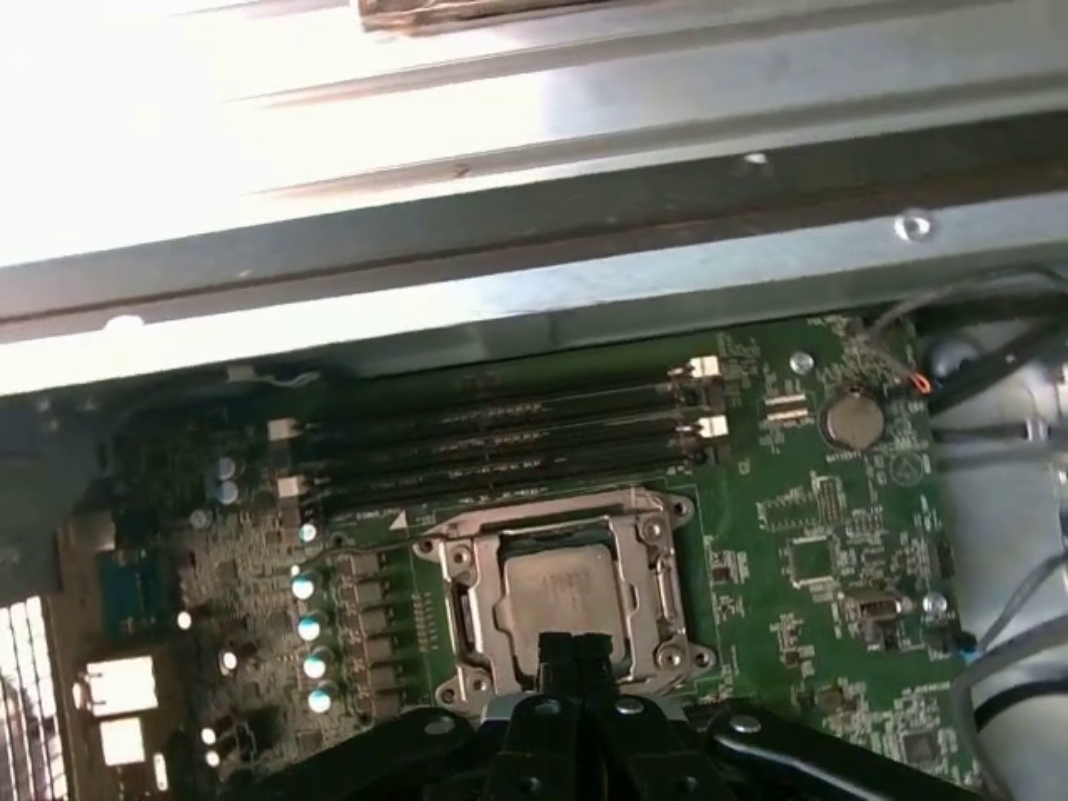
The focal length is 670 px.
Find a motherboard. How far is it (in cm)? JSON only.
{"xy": [357, 549], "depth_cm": 24.0}
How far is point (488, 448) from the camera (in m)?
0.24
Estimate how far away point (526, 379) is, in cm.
24.3
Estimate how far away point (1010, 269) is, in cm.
20.0
